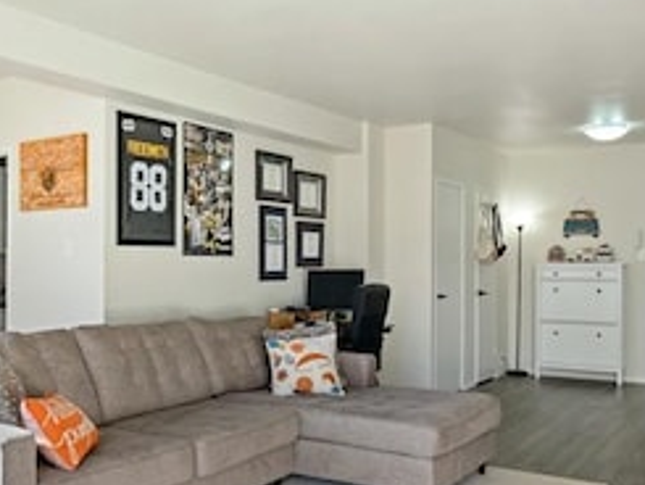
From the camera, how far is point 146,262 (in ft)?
16.3

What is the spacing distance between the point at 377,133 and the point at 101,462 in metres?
4.80

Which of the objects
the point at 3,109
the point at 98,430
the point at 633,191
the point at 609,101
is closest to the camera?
the point at 98,430

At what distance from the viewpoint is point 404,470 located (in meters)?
3.92

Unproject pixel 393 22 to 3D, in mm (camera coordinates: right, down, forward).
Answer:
(323, -1094, 4176)

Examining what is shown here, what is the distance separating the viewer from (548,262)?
8.86 metres

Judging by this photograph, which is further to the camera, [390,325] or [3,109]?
[390,325]

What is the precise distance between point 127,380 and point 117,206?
1265 mm

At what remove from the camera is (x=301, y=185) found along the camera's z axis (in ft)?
21.9

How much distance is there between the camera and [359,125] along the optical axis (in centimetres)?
702

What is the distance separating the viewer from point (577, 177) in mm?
8926

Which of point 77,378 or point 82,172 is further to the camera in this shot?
point 82,172

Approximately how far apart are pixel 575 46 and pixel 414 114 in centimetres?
209

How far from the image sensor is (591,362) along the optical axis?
8.55 metres

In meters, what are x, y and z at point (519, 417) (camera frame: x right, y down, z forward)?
(1.48, 1.37, 6.50)

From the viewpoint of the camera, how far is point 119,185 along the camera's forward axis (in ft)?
15.6

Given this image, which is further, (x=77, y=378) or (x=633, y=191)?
(x=633, y=191)

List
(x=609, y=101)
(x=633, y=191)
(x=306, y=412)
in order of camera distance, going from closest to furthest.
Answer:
(x=306, y=412)
(x=609, y=101)
(x=633, y=191)

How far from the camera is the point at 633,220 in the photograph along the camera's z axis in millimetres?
8656

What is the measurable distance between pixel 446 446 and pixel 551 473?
1.12 metres

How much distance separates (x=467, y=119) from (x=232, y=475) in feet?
14.0

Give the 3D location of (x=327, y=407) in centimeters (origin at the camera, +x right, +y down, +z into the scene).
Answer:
(1, 87, 423)

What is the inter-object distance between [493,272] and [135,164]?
4953 millimetres
